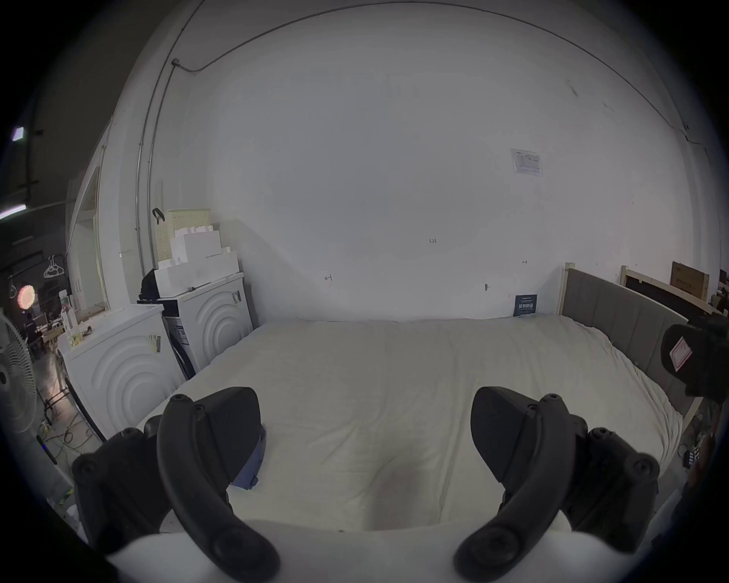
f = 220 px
<question>How far does point (338, 225) lie from the point of view of this shot? No need to be exact.</question>
<answer>approx. 1.2 m</answer>
<question>How far does point (205, 194) lie from the point of view of this shot? No need to be exact.</question>
<answer>approx. 1.3 m</answer>
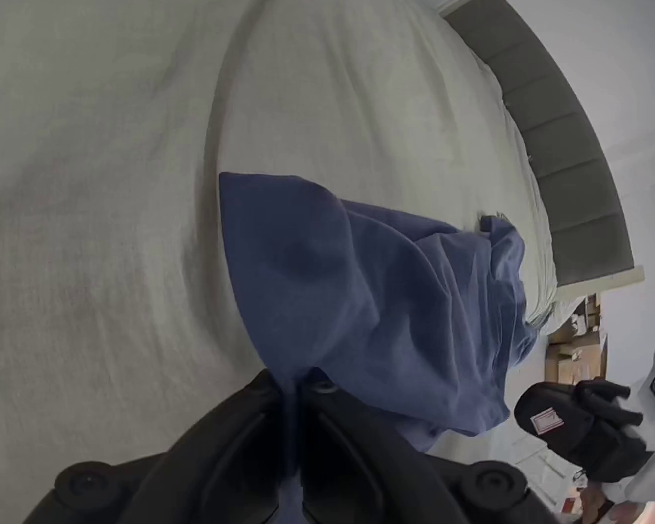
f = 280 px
<question>How far does point (489, 162) lie from the point of view of this shot? No need to be exact.</question>
<answer>approx. 0.5 m</answer>
<question>How far does point (398, 192) lie from the point of view of this shot? No need to be exact.</question>
<answer>approx. 0.2 m</answer>
